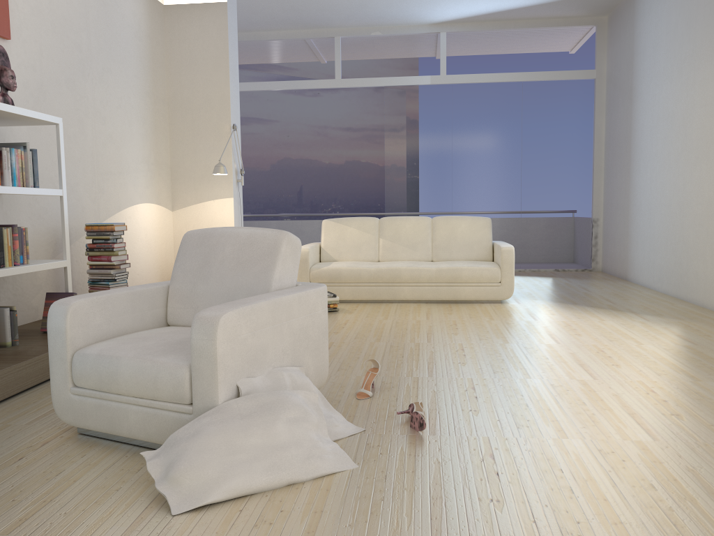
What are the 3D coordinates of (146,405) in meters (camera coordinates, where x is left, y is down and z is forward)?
(0.82, 0.54, 2.41)

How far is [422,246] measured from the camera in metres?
6.67

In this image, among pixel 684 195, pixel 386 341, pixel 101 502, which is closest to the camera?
pixel 101 502

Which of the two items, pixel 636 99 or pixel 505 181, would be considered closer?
pixel 636 99

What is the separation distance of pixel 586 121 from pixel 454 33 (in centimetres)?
229

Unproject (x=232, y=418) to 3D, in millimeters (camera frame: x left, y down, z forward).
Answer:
(439, 530, 2181)

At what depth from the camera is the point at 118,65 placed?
5.73 metres

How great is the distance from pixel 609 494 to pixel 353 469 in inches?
34.1

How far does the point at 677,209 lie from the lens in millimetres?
6273

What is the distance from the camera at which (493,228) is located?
912 centimetres

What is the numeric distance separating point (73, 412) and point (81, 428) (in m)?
0.08

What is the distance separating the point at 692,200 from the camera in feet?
19.4

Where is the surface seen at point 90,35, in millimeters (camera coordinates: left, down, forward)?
(2259, -1974, 5250)

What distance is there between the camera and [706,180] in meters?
5.62

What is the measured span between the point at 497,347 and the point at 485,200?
5.26m

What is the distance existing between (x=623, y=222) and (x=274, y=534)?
7332mm

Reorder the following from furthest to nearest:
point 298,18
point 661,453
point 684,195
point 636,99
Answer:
point 298,18, point 636,99, point 684,195, point 661,453

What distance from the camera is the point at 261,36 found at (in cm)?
919

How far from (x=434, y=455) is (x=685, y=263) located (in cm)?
480

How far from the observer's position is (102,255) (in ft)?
15.7

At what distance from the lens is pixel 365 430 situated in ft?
8.64

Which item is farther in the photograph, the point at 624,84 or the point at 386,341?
the point at 624,84

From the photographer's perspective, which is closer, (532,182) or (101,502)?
(101,502)
